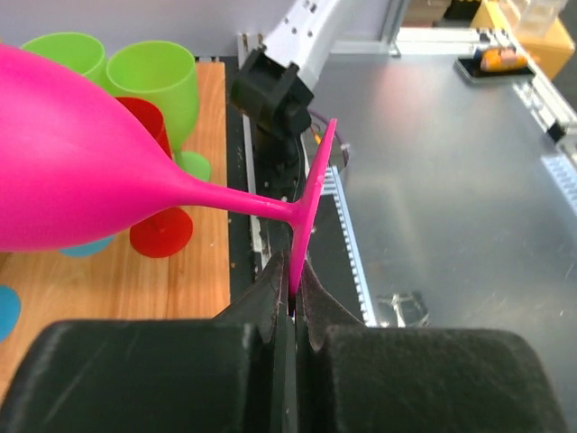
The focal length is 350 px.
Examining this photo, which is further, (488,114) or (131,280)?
(488,114)

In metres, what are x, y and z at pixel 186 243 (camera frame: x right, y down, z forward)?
(-0.130, 0.028, 0.426)

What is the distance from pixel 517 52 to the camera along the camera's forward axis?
2.171ft

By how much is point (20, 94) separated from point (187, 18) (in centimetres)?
62.9

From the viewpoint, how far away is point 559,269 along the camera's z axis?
1.465 feet

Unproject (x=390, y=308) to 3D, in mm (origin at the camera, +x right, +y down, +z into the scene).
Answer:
(111, 101, 402)

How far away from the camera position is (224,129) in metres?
0.54

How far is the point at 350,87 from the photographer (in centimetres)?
61.4

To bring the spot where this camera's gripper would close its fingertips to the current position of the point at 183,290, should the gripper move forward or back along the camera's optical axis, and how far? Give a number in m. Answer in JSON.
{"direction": "forward", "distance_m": 0.245}

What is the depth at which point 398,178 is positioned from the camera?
0.51 metres

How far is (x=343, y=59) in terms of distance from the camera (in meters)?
0.66

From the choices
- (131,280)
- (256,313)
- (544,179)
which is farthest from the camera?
(544,179)

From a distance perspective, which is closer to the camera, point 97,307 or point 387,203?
point 97,307

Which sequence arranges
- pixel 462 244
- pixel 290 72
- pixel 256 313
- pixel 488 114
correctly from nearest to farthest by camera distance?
pixel 256 313 → pixel 290 72 → pixel 462 244 → pixel 488 114

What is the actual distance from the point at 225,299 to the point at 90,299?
0.15 metres

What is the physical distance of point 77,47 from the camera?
367mm

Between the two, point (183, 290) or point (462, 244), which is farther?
point (462, 244)

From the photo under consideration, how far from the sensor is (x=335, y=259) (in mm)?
429

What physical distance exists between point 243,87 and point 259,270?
20.7cm

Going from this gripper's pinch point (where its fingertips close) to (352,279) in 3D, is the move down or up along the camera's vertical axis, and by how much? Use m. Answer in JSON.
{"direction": "down", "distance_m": 0.052}

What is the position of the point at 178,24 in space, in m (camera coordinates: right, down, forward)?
(-0.211, -0.358, 0.640)

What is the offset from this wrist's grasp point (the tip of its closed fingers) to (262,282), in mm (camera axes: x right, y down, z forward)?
(-9, 1, -40)

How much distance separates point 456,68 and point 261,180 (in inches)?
18.38

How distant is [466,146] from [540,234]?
0.562 ft

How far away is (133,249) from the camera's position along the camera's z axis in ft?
1.37

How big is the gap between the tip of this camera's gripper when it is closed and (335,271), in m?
0.28

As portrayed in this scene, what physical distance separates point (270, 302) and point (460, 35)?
0.84 meters
